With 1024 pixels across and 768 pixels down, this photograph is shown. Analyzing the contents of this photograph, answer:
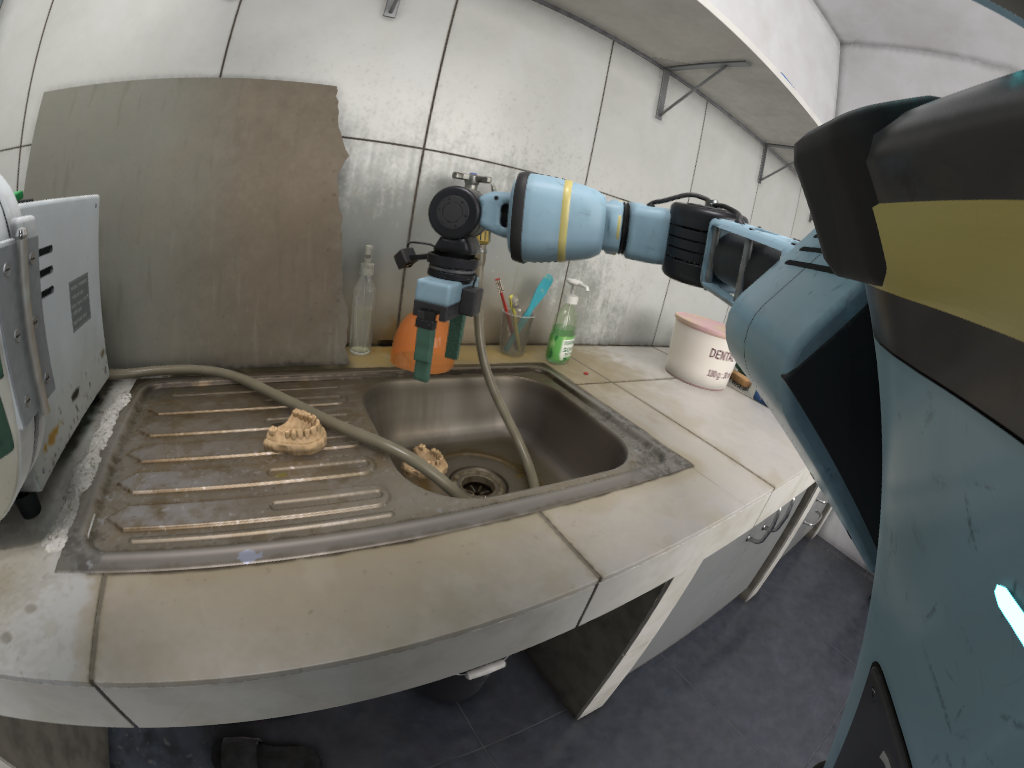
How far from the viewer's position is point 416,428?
764mm

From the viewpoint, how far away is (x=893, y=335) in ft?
0.236

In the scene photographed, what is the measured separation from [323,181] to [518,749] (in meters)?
1.238

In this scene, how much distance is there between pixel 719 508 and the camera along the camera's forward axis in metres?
0.516

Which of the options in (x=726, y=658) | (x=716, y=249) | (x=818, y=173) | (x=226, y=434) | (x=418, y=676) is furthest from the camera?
(x=726, y=658)

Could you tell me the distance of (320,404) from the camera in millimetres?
587

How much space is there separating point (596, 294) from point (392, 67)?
729 millimetres

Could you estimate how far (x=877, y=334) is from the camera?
8.3 cm

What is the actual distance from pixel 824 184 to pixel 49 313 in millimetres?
591

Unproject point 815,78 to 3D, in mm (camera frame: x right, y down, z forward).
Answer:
(1359, -1368, 1236)

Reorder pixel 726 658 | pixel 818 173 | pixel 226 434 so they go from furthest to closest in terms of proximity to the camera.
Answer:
pixel 726 658, pixel 226 434, pixel 818 173

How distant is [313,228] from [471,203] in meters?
0.321

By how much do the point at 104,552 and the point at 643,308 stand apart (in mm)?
1273

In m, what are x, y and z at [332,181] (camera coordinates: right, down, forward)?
(-0.303, -0.342, 0.629)

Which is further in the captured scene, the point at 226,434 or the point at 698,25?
the point at 698,25

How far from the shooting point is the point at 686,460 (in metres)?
0.630

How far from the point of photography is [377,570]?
336mm

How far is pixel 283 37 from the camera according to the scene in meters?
0.491

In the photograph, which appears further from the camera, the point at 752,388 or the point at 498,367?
the point at 752,388

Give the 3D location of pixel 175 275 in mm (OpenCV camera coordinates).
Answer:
(-539, -174, 526)

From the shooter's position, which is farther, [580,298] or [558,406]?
[580,298]

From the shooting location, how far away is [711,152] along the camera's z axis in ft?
3.568

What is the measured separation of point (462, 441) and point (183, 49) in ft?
2.941
